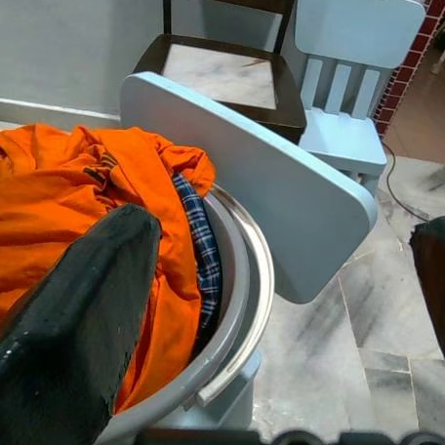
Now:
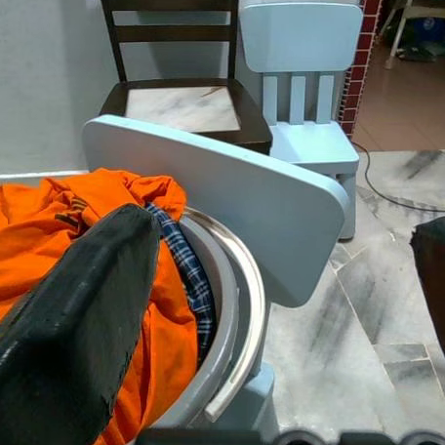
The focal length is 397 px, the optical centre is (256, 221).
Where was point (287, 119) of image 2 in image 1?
[323, 106]
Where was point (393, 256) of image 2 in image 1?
[397, 265]
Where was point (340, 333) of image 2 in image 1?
[329, 329]
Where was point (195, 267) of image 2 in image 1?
[211, 247]
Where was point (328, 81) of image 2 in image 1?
[373, 76]
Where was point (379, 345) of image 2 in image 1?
[364, 349]
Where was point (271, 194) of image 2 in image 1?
[300, 190]
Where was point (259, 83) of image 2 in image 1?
[303, 64]
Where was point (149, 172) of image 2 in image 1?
[183, 141]
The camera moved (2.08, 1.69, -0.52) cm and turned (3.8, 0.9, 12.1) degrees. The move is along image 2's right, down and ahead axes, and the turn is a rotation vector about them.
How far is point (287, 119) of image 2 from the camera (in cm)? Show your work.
Match in image 1: (323, 106)
Lens distortion: small
With the camera's turn undone = (323, 106) rotated by (-3.8, -0.9, -12.1) degrees = (293, 124)
Parallax in x = 293 - 287 = 6 px, too small to triangulate
Estimated depth: about 131.1 cm
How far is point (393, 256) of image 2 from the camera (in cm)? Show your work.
Match in image 1: (397, 265)
Lens distortion: small
With the camera's turn undone = (397, 265) rotated by (-3.8, -0.9, -12.1) degrees = (400, 261)
Parallax in x = 400 - 393 = 7 px, too small to triangulate
Estimated depth: about 125.3 cm
